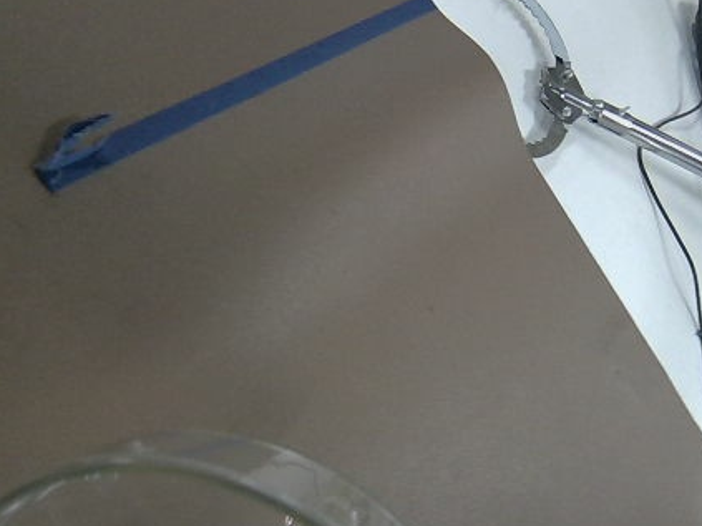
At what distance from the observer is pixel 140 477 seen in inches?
9.40

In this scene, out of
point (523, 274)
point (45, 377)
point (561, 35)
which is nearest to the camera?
point (45, 377)

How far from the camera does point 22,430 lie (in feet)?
0.77

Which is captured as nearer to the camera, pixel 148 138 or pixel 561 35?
pixel 148 138

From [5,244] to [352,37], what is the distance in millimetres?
179

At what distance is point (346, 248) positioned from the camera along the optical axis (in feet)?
1.04

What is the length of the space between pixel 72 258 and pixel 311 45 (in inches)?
5.64

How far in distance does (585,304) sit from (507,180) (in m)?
0.08

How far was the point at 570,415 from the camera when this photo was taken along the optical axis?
36.1 cm

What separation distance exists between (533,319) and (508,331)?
0.75 inches

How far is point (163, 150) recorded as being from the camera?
287 mm

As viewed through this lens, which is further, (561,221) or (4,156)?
(561,221)

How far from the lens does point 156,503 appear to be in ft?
0.78

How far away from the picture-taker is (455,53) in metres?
0.39

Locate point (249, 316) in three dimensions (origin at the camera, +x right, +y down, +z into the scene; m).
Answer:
(-0.037, 0.019, 0.285)

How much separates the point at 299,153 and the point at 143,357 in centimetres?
10.7

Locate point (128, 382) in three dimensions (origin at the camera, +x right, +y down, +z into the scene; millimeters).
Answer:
(-71, 39, 255)

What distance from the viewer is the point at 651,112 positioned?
2.229 ft

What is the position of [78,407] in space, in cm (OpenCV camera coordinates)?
(-8.3, 4.5, 24.4)

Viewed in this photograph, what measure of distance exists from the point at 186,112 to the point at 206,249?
54 mm

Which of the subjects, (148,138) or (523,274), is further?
(523,274)

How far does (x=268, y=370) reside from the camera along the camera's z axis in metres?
0.28

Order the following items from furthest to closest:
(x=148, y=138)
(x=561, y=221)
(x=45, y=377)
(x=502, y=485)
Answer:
(x=561, y=221) → (x=502, y=485) → (x=148, y=138) → (x=45, y=377)
